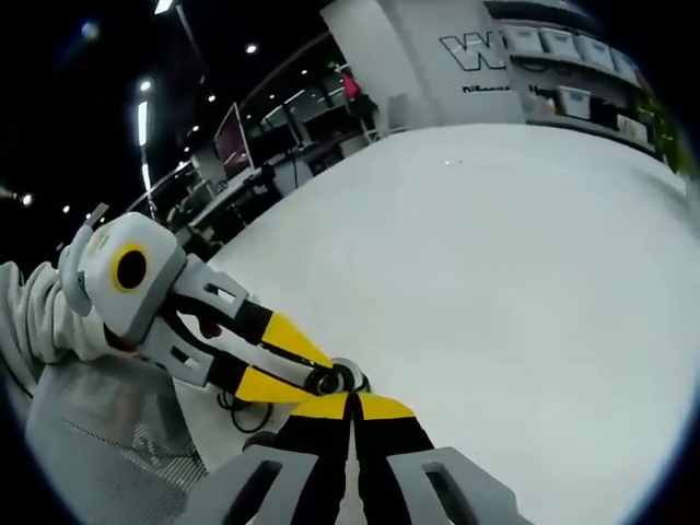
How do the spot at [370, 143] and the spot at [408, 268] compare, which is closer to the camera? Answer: the spot at [408, 268]
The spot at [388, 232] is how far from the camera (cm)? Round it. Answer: 27 centimeters
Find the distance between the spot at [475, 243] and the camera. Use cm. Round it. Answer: 20 centimeters
